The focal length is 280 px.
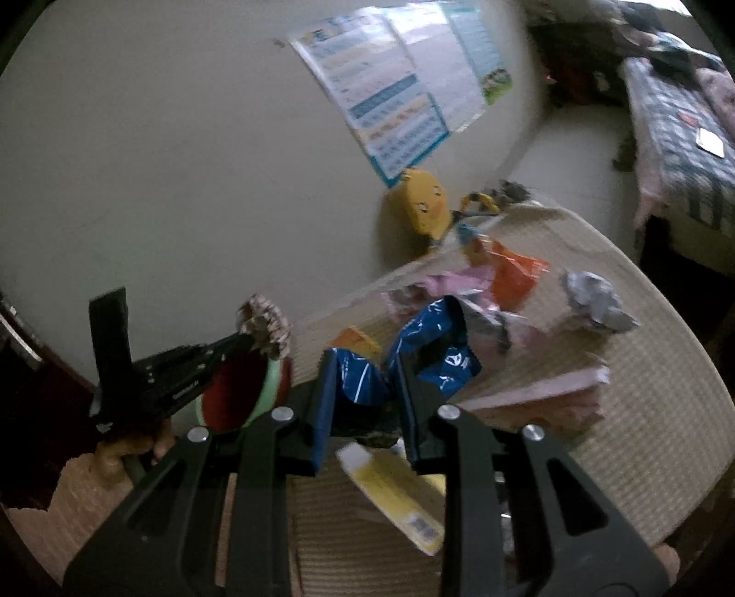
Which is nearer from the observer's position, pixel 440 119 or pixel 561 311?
pixel 561 311

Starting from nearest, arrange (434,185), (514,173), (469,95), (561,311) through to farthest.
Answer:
(561,311)
(434,185)
(469,95)
(514,173)

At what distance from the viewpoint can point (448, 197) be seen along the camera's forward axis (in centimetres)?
102.2

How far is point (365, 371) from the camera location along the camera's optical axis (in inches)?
4.72

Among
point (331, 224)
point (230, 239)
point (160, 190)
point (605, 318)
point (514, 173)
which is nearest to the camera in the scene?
point (605, 318)

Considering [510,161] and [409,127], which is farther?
[510,161]

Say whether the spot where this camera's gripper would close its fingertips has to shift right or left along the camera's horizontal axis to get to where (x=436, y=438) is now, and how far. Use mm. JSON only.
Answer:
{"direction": "right", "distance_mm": 19}

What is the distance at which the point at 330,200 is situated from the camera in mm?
745

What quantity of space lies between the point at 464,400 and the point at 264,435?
267 millimetres

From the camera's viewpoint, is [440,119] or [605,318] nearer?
[605,318]

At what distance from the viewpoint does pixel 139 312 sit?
51.4 cm

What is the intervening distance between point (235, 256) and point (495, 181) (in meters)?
1.18

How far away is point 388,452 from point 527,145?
5.750ft

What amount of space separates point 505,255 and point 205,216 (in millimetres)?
608

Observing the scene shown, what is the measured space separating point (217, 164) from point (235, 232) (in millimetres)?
173

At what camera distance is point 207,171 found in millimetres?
531

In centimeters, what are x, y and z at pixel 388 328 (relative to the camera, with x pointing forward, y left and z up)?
(41.0, -3.2, -5.6)

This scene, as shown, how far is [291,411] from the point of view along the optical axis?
0.08 meters

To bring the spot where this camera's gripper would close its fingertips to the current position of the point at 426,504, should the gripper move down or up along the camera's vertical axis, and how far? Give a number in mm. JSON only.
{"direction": "down", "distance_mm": 147}

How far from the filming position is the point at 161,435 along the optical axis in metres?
0.18

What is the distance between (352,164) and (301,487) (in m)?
0.76

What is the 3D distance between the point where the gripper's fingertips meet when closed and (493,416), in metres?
0.16

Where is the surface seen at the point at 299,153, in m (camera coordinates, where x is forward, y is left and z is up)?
(0.650, 0.171, 0.349)

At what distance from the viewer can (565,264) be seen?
315 millimetres

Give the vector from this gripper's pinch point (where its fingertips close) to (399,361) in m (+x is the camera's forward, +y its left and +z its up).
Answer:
(-0.020, -0.012, 0.008)

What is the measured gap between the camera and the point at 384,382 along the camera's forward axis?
0.392 ft

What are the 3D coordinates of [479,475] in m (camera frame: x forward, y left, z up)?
(0.052, -0.026, -0.043)
